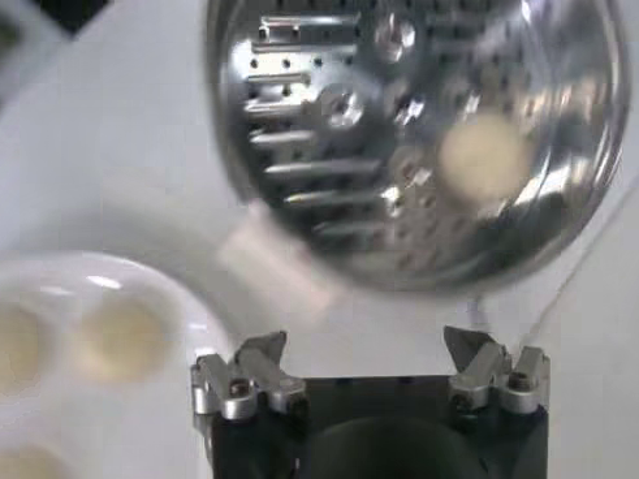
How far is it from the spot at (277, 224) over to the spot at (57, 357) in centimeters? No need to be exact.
31 cm
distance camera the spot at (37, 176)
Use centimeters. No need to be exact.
44 cm
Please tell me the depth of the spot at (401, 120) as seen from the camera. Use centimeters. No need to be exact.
34 cm
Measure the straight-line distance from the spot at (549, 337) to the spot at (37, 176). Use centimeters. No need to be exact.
59 cm
